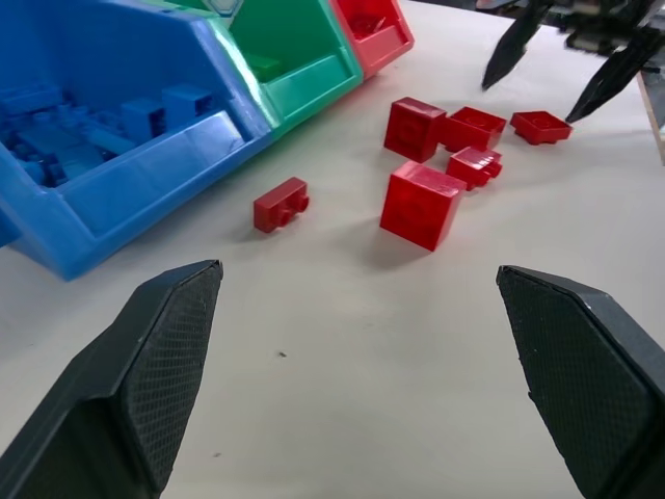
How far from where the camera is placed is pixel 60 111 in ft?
0.858

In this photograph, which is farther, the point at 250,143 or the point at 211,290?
the point at 250,143

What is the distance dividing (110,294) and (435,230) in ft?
0.496

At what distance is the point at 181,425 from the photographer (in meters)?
0.074

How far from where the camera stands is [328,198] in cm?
23.9

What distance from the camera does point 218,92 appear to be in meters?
0.207

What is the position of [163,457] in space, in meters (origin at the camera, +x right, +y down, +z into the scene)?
(-0.028, 0.034, 0.067)

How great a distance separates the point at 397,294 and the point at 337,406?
2.50 inches

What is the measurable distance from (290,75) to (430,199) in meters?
0.124

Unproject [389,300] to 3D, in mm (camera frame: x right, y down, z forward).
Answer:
(25, 22, 182)

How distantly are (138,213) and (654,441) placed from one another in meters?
0.166

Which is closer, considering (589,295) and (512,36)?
(589,295)

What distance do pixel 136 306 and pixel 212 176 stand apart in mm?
131

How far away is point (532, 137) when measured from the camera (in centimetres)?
31.4

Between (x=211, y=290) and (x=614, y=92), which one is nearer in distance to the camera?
(x=211, y=290)

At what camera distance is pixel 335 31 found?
11.59 inches

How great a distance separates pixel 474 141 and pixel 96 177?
0.225 meters

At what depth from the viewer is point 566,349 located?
75 mm

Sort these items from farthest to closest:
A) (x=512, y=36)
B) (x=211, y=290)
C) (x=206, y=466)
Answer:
(x=512, y=36)
(x=206, y=466)
(x=211, y=290)

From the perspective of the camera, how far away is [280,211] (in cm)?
20.7

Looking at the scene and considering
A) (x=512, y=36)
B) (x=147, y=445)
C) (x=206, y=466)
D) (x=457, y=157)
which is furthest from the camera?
(x=512, y=36)

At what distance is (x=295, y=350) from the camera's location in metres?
0.157

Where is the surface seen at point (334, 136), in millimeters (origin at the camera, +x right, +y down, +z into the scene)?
(1, -83, 297)
